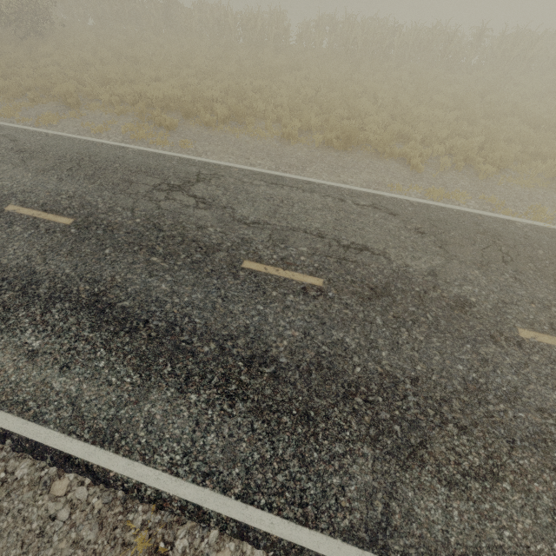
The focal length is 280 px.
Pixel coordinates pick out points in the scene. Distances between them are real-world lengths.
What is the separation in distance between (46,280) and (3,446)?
9.10ft

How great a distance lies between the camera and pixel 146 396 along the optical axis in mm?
4074

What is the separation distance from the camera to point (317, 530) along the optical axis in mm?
3260

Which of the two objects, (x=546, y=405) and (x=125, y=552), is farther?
(x=546, y=405)

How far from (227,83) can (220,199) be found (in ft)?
25.7

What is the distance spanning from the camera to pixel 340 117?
417 inches

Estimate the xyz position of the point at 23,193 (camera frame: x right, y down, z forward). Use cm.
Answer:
(-626, -209, 685)

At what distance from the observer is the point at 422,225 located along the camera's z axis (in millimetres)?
6637

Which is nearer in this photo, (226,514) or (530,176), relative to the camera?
(226,514)

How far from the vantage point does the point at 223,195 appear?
7094 millimetres

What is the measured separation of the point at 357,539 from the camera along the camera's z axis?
3217 mm

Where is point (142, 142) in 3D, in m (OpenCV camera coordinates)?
(-4.45, -4.48, 9.16)

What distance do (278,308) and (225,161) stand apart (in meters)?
5.67

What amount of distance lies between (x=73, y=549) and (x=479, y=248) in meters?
8.35

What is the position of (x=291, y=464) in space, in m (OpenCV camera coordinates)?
(0.18, 2.43, 3.62)

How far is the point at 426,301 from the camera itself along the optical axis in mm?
5191

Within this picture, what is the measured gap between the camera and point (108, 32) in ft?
53.5

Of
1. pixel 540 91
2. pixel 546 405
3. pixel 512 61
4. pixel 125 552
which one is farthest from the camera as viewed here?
pixel 512 61

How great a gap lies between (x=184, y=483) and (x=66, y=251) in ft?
16.3

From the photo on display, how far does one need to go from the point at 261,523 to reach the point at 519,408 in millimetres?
3924

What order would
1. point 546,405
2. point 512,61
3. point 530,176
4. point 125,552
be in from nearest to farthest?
1. point 125,552
2. point 546,405
3. point 530,176
4. point 512,61

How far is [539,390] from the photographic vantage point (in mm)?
4234

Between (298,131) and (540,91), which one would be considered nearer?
(298,131)
